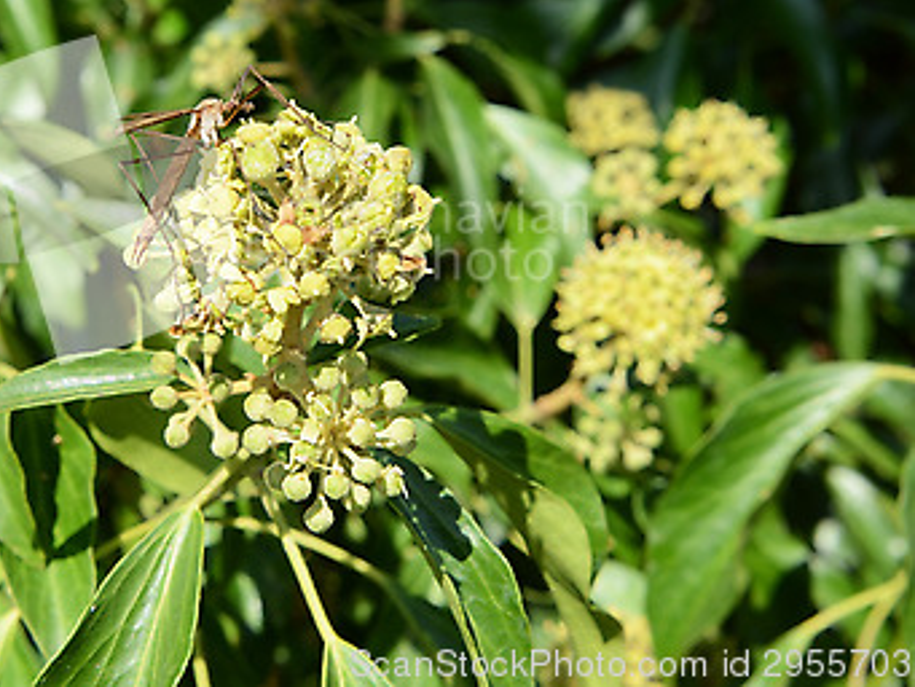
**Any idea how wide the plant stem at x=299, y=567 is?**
About 0.2cm across.

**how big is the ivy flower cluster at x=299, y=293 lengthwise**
close to 4.3cm

